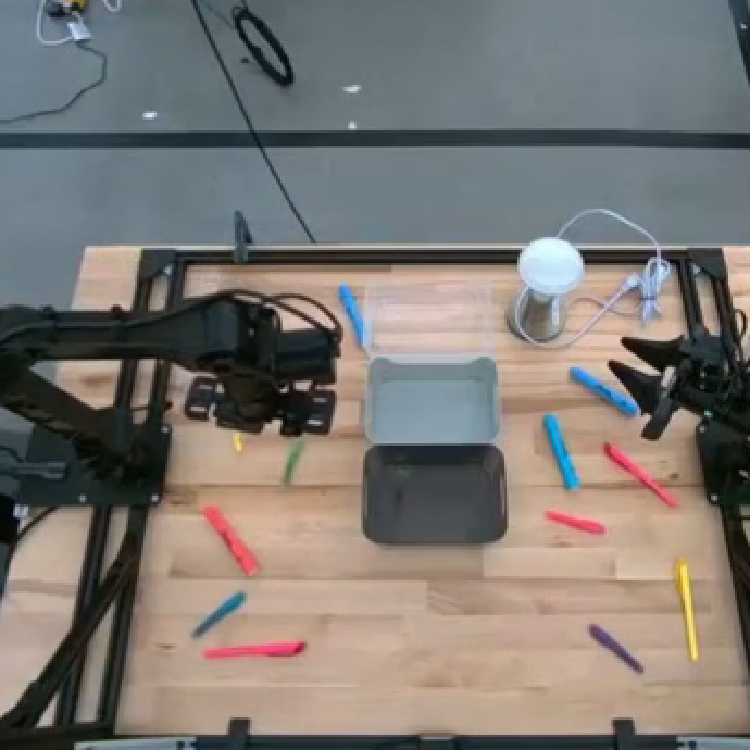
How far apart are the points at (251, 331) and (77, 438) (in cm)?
33.0
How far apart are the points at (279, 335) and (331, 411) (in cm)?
13.3
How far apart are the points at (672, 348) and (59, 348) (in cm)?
71.6
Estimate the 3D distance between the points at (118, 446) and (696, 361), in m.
0.729
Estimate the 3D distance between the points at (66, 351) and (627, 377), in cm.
64.6
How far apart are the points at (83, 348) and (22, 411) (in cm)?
18.4
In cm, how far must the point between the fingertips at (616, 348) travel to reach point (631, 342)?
2.5
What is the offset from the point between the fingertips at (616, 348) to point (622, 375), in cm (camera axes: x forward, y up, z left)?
-2.6, -3.4, -0.1
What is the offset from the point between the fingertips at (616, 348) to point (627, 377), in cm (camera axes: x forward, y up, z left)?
-3.0, -3.7, -0.6
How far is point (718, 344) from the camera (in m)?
0.827
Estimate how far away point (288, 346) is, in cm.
72.9
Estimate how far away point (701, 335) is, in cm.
84.5
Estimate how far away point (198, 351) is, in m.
0.664
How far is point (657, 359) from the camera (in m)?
0.932
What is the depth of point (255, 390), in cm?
76.7
